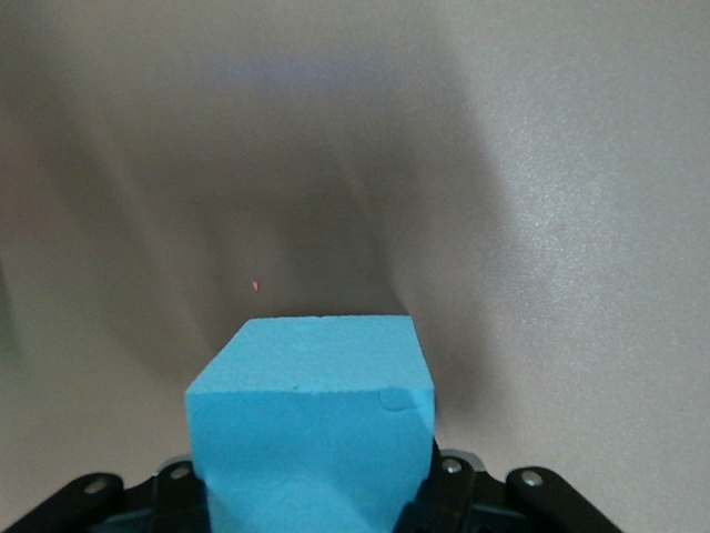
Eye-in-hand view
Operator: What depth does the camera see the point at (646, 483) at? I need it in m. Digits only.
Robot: 0.147
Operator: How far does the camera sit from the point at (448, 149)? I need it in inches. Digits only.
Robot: 5.5
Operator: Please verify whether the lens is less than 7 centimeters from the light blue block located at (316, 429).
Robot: no
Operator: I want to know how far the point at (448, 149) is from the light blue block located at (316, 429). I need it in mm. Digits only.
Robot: 94
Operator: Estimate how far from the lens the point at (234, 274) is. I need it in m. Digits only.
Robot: 0.160
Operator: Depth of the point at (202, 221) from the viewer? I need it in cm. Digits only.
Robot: 15.8
